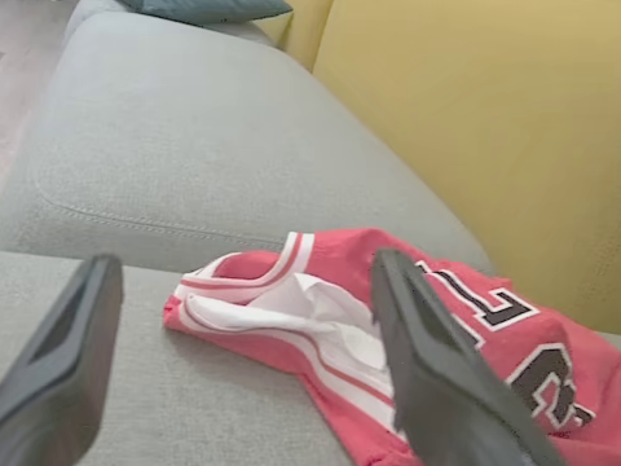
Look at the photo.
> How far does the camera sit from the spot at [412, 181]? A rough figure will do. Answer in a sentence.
Relative to the camera, the spot at [412, 181] sits at a depth of 91 centimeters.
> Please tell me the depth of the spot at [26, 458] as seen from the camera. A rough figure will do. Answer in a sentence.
The spot at [26, 458] sits 7 centimeters from the camera.
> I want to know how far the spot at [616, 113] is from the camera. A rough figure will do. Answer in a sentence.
Looking through the camera, the spot at [616, 113] is about 70 centimeters away.
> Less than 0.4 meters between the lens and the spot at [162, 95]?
no
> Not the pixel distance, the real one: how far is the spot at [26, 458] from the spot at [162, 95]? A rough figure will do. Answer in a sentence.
The direct distance between the spot at [26, 458] and the spot at [162, 95] works out to 84 centimeters.
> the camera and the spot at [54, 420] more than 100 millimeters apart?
no
